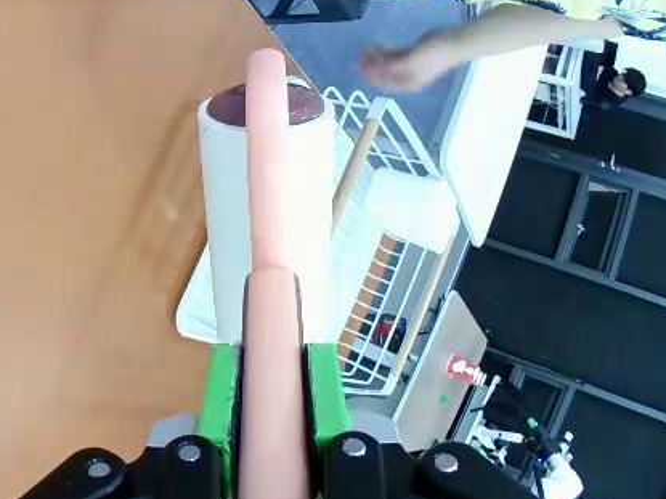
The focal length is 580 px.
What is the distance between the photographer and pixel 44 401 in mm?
469

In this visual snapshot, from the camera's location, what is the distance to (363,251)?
3.193 feet

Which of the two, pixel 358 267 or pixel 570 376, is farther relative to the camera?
pixel 570 376

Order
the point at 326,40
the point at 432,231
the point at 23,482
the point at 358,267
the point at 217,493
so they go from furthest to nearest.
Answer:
the point at 326,40
the point at 358,267
the point at 432,231
the point at 23,482
the point at 217,493

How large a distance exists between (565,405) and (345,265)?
166.29 inches

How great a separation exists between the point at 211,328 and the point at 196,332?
0.081ft

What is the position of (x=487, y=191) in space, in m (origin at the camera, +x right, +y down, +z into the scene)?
(0.416, -0.151, 1.526)

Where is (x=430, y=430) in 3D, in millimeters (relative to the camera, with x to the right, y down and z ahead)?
(414, 747, 2315)

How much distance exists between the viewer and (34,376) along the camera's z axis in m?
0.451

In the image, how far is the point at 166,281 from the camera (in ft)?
1.863

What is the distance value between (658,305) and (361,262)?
172.38 inches

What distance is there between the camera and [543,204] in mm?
4970

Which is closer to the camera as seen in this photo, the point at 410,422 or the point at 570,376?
the point at 410,422

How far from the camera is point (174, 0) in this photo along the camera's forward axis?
456 mm

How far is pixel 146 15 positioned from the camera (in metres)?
0.435

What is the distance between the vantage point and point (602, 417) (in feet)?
14.213

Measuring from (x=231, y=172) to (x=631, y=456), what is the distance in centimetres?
500.5
